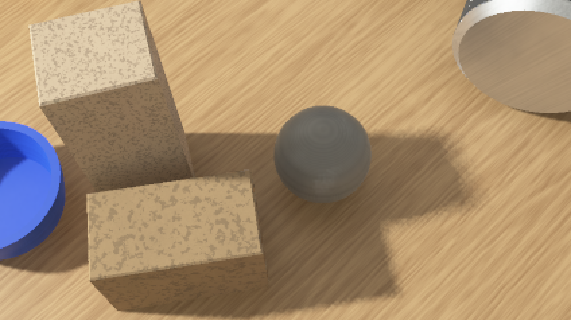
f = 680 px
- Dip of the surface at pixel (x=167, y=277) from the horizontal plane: 90°
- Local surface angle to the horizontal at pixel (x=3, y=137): 80°
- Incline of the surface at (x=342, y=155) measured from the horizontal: 37°
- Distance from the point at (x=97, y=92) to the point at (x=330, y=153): 3.8 inches
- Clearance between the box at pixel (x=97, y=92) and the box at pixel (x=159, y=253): 0.3 inches
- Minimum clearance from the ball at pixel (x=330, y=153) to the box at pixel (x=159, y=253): 0.5 inches
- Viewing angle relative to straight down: 29°
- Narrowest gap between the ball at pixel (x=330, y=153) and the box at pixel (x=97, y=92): 1.4 inches
